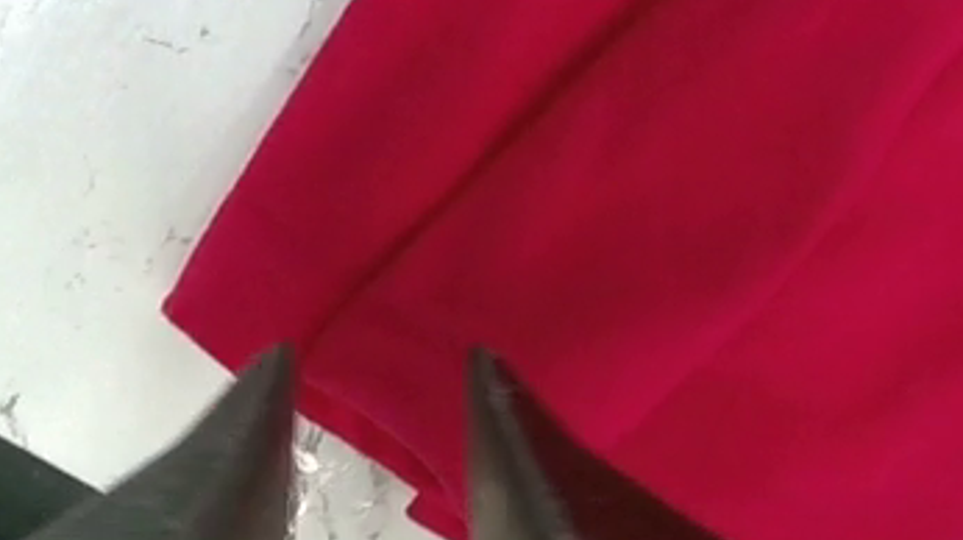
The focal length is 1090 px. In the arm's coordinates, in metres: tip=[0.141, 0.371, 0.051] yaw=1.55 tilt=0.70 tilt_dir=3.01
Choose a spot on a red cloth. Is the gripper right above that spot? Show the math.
Red cloth: at (805, 79)
Going straight down, the gripper lands at: (360, 324)
Gap right in the image ≈ 0.071 m
Gap up in the image ≈ 0.039 m
Image right, in the arm's axes = (cos(yaw), sin(yaw)) = (cos(1.55), sin(1.55)) = (0.021, 1.000)
Image up, in the arm's axes = (-sin(yaw), cos(yaw)) = (-1.000, 0.021)
Move = gap right × image right + gap up × image up = 0.071 × (0.021, 1.000) + 0.039 × (-1.000, 0.021) = (-0.038, 0.072) m
Target = tip + move = (0.141, 0.371) + (-0.038, 0.072) = (0.103, 0.443) m
Length of the move = √((-0.038)² + 0.072²) = 0.081 m
Lined up (within 0.02 m)? 0.081 ≥ 0.02, so no
